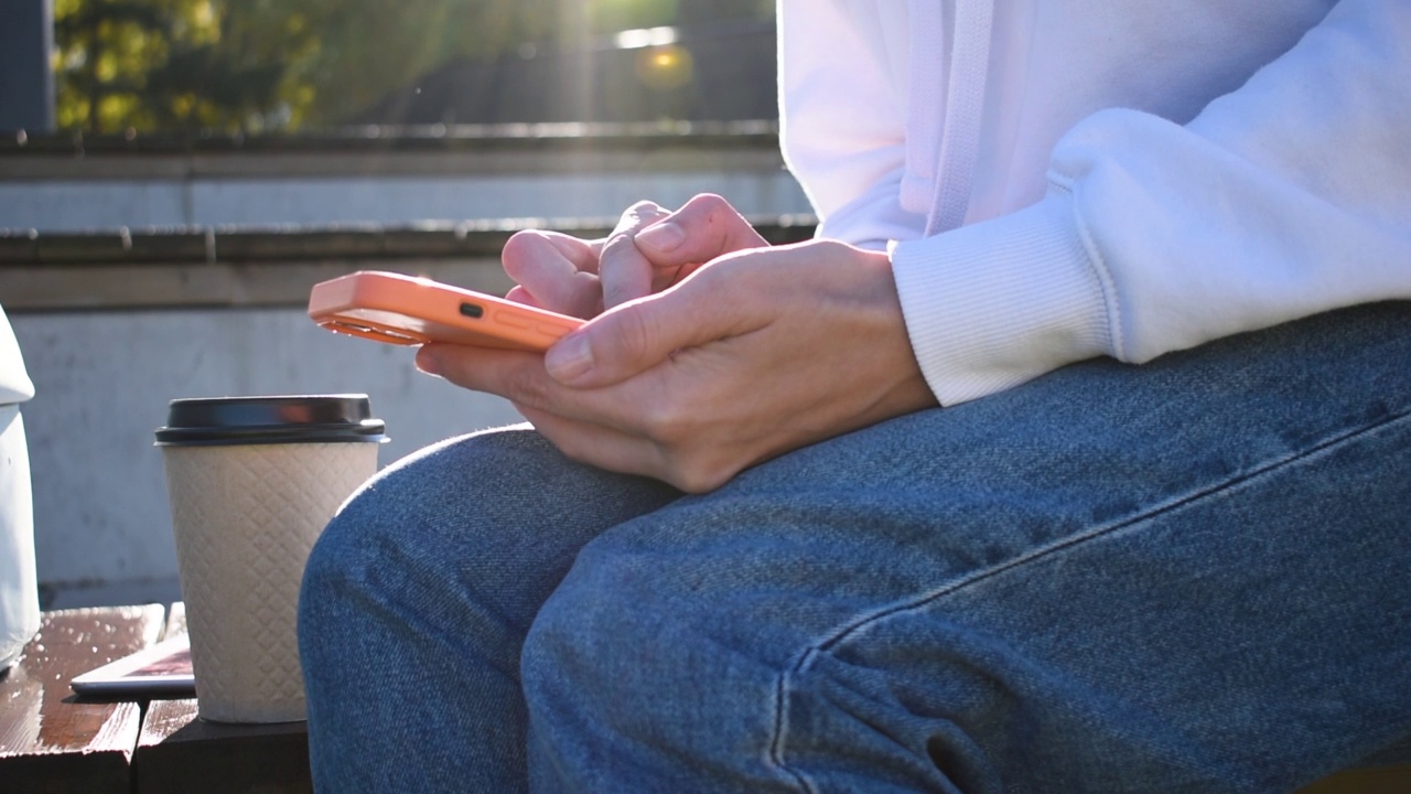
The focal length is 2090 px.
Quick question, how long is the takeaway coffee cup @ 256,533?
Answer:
My estimate is 13.9 cm.
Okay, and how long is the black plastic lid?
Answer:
around 9.4 cm
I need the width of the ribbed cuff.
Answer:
That'd be about 6.3 cm.
